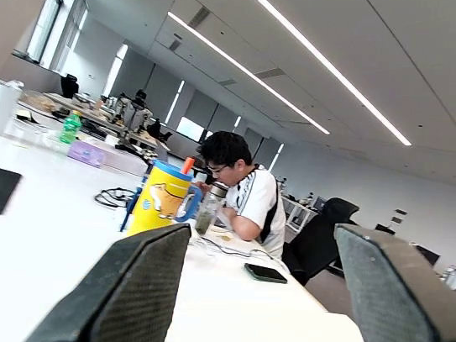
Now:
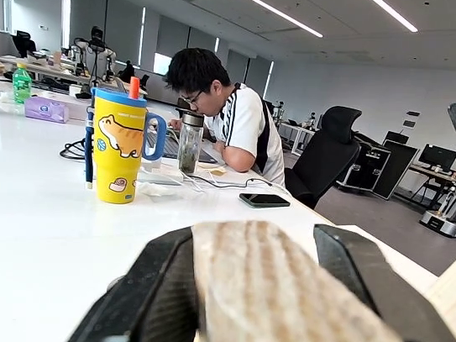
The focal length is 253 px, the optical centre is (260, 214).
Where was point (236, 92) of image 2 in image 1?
[255, 171]
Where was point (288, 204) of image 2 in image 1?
[285, 281]
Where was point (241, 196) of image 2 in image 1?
[246, 266]
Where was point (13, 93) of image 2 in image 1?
[59, 132]
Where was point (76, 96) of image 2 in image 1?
[115, 146]
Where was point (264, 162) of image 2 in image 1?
[267, 234]
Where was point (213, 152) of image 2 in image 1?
[222, 216]
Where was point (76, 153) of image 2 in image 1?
[108, 200]
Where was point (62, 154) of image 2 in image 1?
[96, 198]
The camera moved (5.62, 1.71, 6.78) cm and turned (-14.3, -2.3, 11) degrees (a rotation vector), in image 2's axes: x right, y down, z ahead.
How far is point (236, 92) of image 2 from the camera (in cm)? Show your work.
In image 1: (255, 171)
Lens distortion: small
Corrected for the turn = (255, 171) rotated by (14.3, 2.3, -11) degrees = (250, 103)
Shift in x = 250 - 236 = 14 px
Pixels from centre = 250 - 260 = -10 px
Depth = (focal length · move right - pixels from centre · move ahead) / shift = (253 · 5.62 - (-10) · 6.78) / 14 = (1421.86 - (-67.8)) / 14 = 1489.66 / 14 = 106.4 cm
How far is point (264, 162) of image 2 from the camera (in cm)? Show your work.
In image 1: (267, 234)
Lens distortion: small
Corrected for the turn = (267, 234) rotated by (14.3, 2.3, -11) degrees = (275, 168)
Shift in x = 275 - 264 = 11 px
Pixels from centre = 275 - 260 = 15 px
Depth = (focal length · move right - pixels from centre · move ahead) / shift = (253 · 5.62 - 15 · 6.78) / 11 = (1421.86 - 101.7) / 11 = 1320.16 / 11 = 120.0 cm
